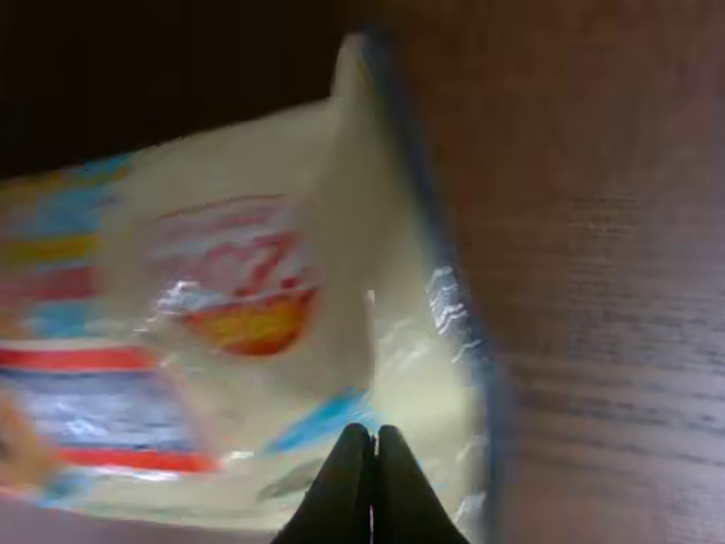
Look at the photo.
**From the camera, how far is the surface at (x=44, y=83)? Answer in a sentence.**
The surface at (x=44, y=83) lies at roughly 0.144 meters from the camera.

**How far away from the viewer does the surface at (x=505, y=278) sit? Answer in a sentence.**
The camera sees the surface at (x=505, y=278) at a depth of 0.124 meters.

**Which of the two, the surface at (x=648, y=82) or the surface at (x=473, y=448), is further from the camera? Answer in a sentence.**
Of the surface at (x=648, y=82) and the surface at (x=473, y=448), the more remote from the camera is the surface at (x=473, y=448).

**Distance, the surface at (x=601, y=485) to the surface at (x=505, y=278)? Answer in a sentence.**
The surface at (x=601, y=485) and the surface at (x=505, y=278) are 0.070 meters apart.

